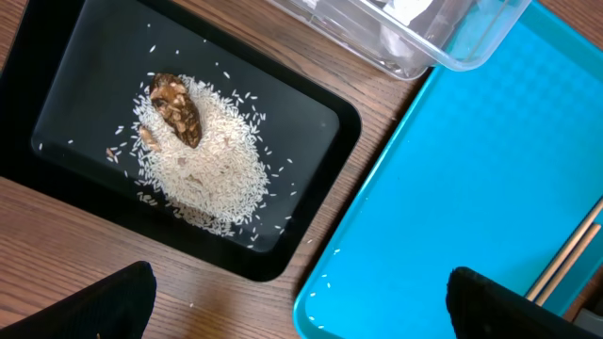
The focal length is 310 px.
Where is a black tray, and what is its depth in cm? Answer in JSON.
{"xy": [80, 62], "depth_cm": 26.3}
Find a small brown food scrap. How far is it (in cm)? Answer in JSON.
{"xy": [171, 99], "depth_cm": 26.0}
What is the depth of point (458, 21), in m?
0.29
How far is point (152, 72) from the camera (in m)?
0.27
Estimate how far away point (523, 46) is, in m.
0.30
